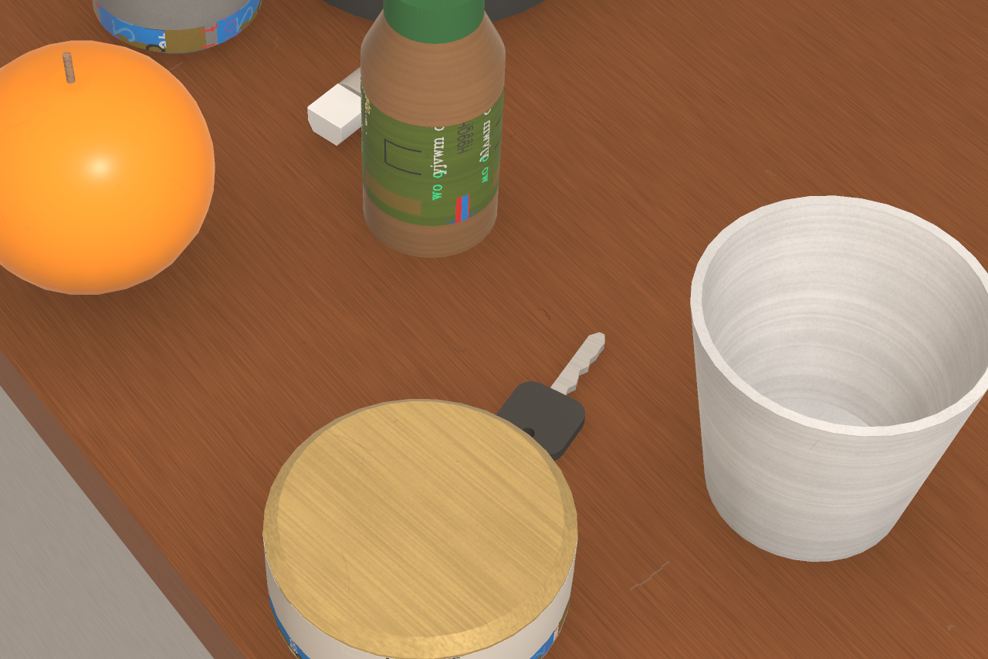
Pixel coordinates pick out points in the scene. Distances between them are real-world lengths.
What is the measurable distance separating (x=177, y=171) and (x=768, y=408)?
0.637 ft

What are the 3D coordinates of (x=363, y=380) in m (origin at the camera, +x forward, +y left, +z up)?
(0.616, 0.040, -0.015)

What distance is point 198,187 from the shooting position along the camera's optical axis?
607mm

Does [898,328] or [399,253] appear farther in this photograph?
[399,253]

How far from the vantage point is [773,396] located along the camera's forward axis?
0.610 meters

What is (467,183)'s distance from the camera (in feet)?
2.060

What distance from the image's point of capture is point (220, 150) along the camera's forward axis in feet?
2.223

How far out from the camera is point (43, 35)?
711mm

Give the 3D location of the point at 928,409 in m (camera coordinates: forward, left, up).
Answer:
(0.578, -0.124, -0.023)

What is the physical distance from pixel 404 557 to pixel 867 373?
0.513 ft

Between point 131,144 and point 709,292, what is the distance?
173 mm

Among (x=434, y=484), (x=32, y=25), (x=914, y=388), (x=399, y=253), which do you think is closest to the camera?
(x=434, y=484)

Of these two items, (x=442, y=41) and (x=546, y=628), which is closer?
(x=546, y=628)

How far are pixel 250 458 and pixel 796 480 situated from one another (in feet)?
0.533

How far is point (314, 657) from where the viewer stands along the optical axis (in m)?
0.537

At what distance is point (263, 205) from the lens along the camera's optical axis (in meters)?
0.662

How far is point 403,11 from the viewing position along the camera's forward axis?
583mm

